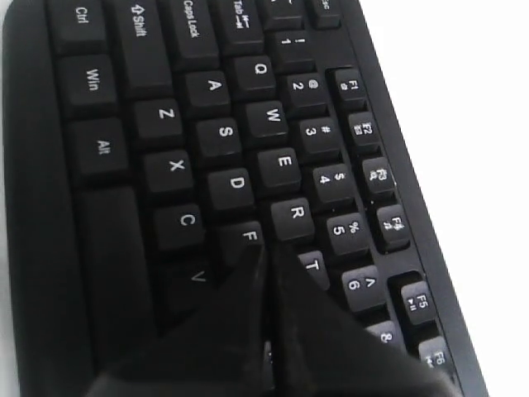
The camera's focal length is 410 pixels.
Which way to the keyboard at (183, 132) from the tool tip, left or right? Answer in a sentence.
The lateral correction needed for the keyboard at (183, 132) is to the left.
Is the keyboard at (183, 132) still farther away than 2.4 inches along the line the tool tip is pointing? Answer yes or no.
No
